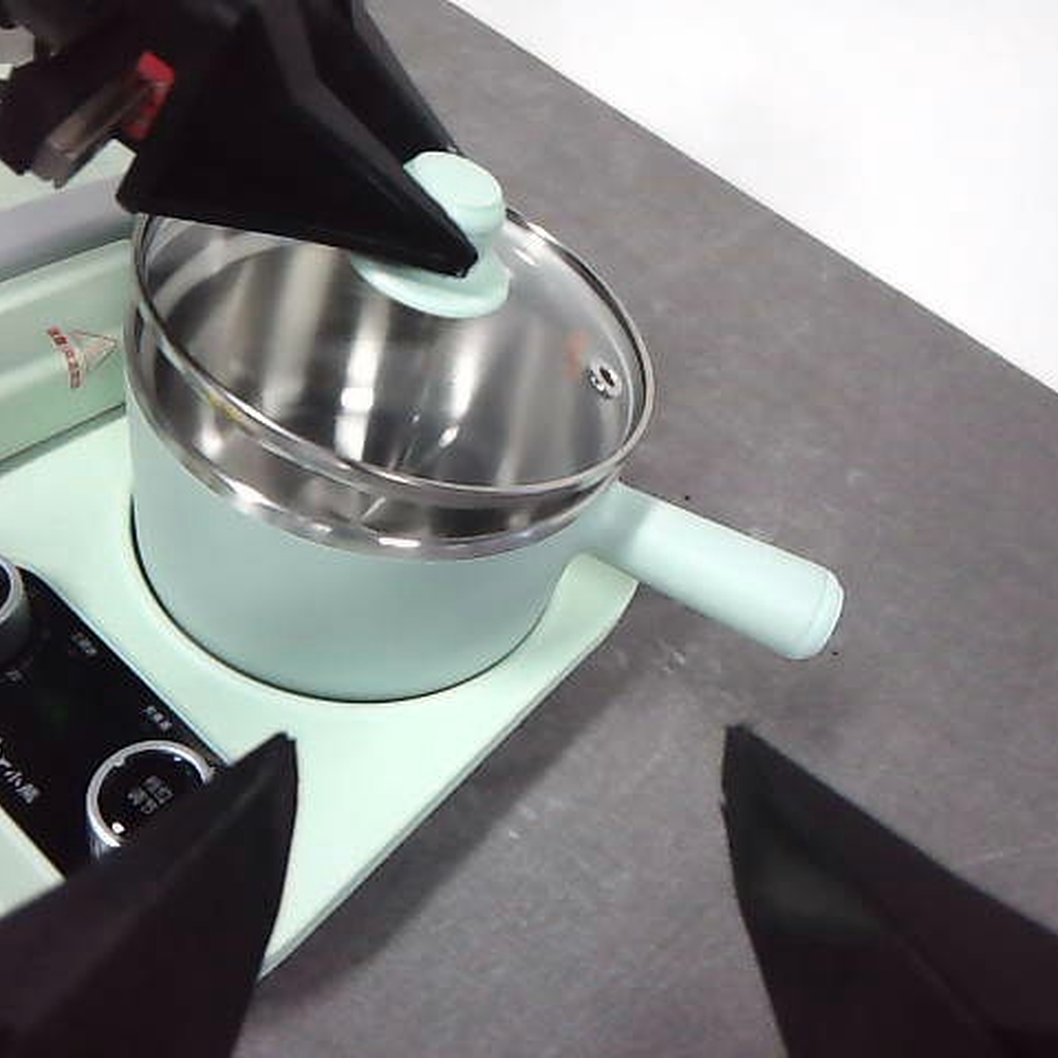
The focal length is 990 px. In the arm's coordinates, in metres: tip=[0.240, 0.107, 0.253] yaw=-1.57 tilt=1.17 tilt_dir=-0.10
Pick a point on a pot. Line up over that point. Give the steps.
Pot: pixel (322, 508)
Going straight down, the gripper lands: below the image
Gap right in the image ~ -0.032 m
Gap up in the image ~ 0.115 m
Image right, in the arm's axes = (cos(yaw), sin(yaw)) = (cos(-1.57), sin(-1.57)) = (0.001, -1.000)
Image up, in the arm's axes = (-sin(yaw), cos(yaw)) = (1.000, 0.001)
Move = gap right * image right + gap up * image up = -0.032 * (0.001, -1.000) + 0.115 * (1.000, 0.001) = (0.115, 0.032) m
Target = tip + move = (0.240, 0.107) + (0.115, 0.032) = (0.355, 0.139) m
Distance to move = sqrt(0.115**2 + 0.032**2) = 0.119 m
Lined up before moving (within 0.02 m)? 0.119 >= 0.02, so no
